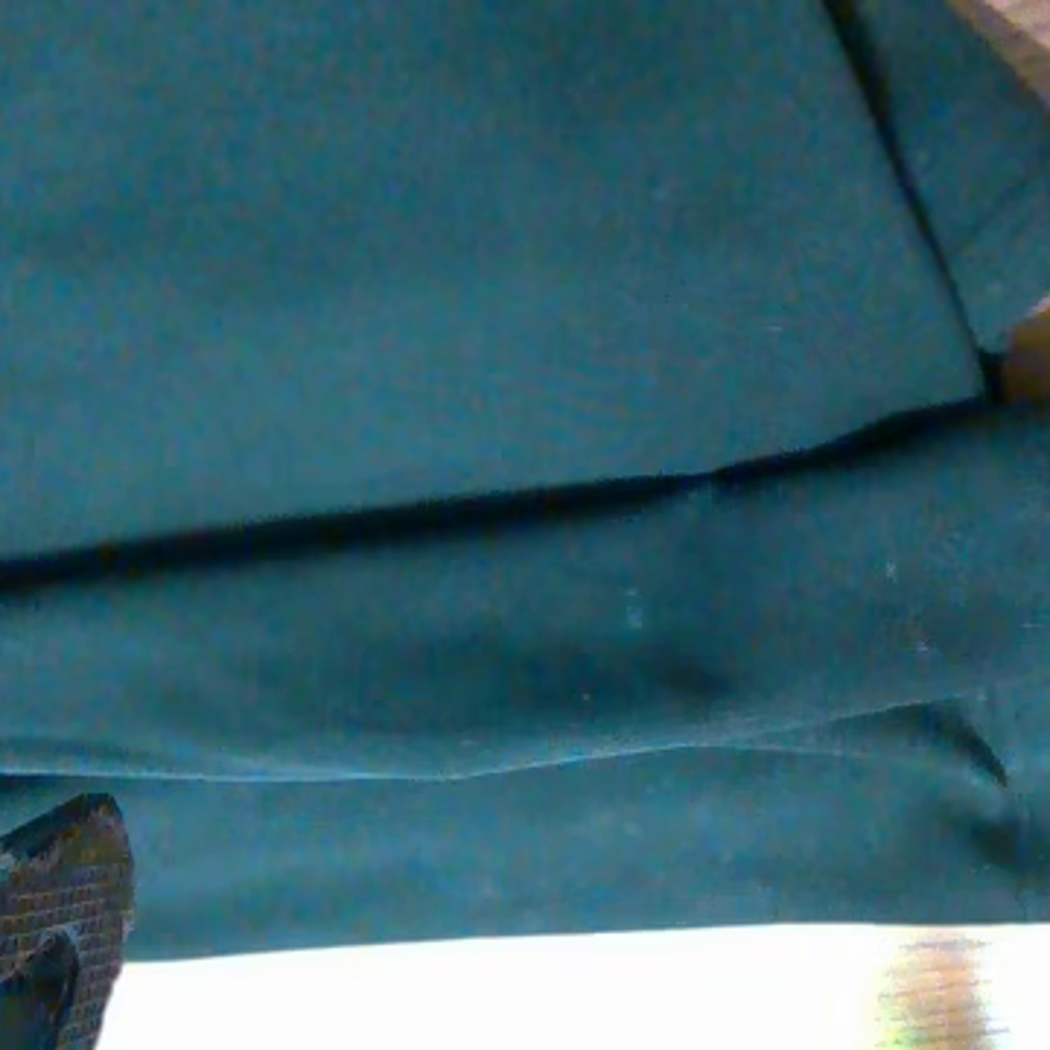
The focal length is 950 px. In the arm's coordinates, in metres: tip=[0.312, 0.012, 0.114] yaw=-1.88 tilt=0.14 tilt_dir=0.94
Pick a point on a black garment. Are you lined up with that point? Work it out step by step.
Black garment: at (281, 377)
Going straight down, the gripper lands at: (661, 479)
Error right in the picture ~ -0.086 m
Error up in the picture ~ 0.018 m
Picture right, in the arm's axes = (cos(yaw), sin(yaw)) = (cos(-1.88), sin(-1.88)) = (-0.304, -0.953)
Picture up, in the arm's axes = (-sin(yaw), cos(yaw)) = (0.953, -0.304)
Move = error right * picture right + error up * picture up = -0.086 * (-0.304, -0.953) + 0.018 * (0.953, -0.304) = (0.043, 0.076) m
Target = tip + move = (0.312, 0.012) + (0.043, 0.076) = (0.355, 0.088) m
Distance to move = sqrt(0.043**2 + 0.076**2) = 0.087 m
Lined up (within 0.02 m)? 0.087 >= 0.02, so no
